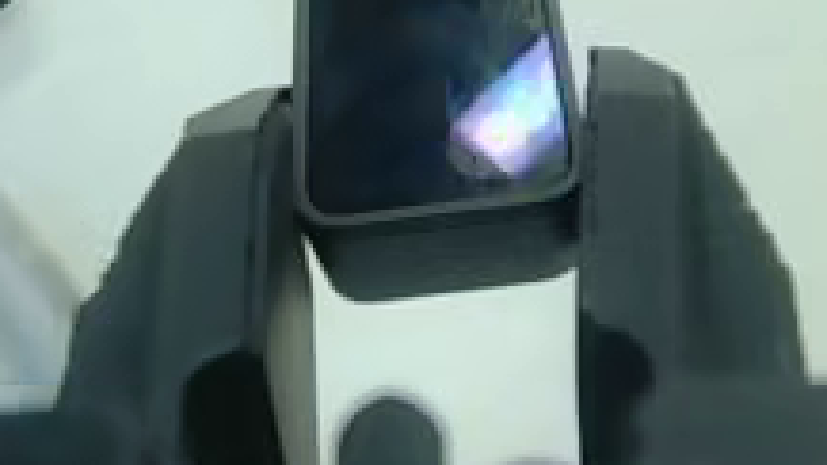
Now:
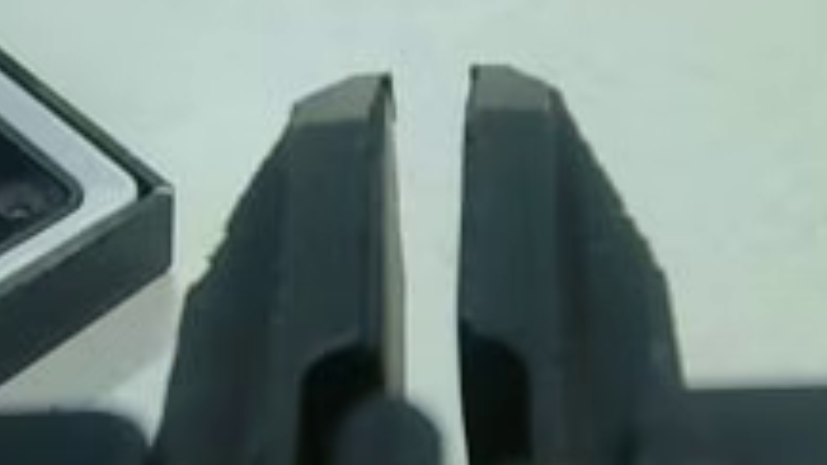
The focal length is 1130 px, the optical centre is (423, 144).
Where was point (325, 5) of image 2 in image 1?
hidden
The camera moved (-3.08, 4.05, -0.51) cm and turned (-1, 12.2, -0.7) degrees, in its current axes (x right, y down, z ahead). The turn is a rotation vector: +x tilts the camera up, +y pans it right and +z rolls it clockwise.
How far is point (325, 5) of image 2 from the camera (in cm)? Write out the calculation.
Match in image 1: hidden, so can't triangulate
Depth by eye ≈ 26.9 cm
